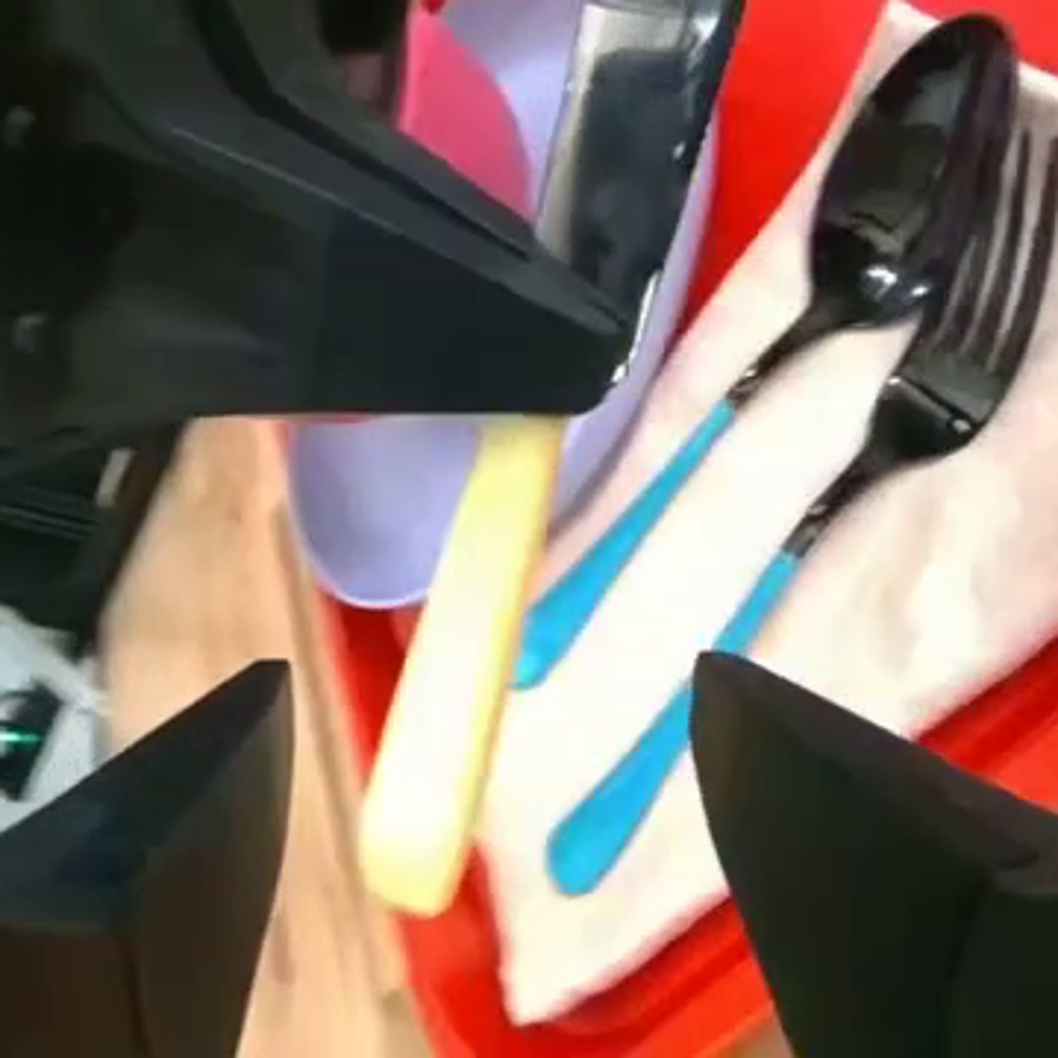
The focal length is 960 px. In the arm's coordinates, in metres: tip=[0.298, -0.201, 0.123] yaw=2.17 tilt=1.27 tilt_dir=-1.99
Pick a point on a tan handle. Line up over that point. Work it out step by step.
Tan handle: at (456, 674)
Going straight down, the gripper lands at: (1048, 839)
Gap right in the image ~ -0.008 m
Gap up in the image ~ 0.006 m
Image right, in the arm's axes = (cos(yaw), sin(yaw)) = (cos(2.17), sin(2.17)) = (-0.564, 0.826)
Image up, in the arm's axes = (-sin(yaw), cos(yaw)) = (-0.826, -0.564)
Move = gap right * image right + gap up * image up = -0.008 * (-0.564, 0.826) + 0.006 * (-0.826, -0.564) = (0.000, -0.010) m
New position = tip + move = (0.298, -0.201) + (0.000, -0.010) = (0.298, -0.211) m
Distance to move = sqrt(0.000**2 + (-0.010)**2) = 0.010 m
Lined up to begin with (within 0.02 m)? 0.010 < 0.02, so yes
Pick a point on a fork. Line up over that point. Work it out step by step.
Fork: at (953, 377)
Going straight down, the gripper lands at: (1048, 839)
Gap right in the image ~ 0.015 m (measured parallel to the ground, though from here the point appears left of the landing spot)
Gap up in the image ~ 0.090 m
Image right, in the arm's axes = (cos(yaw), sin(yaw)) = (cos(2.17), sin(2.17)) = (-0.564, 0.826)
Image up, in the arm's axes = (-sin(yaw), cos(yaw)) = (-0.826, -0.564)
Move = gap right * image right + gap up * image up = 0.015 * (-0.564, 0.826) + 0.090 * (-0.826, -0.564) = (-0.083, -0.038) m
New position = tip + move = (0.298, -0.201) + (-0.083, -0.038) = (0.215, -0.239) m
Distance to move = sqrt((-0.083)**2 + (-0.038)**2) = 0.091 m
Lined up to begin with (within 0.02 m)? 0.091 >= 0.02, so no
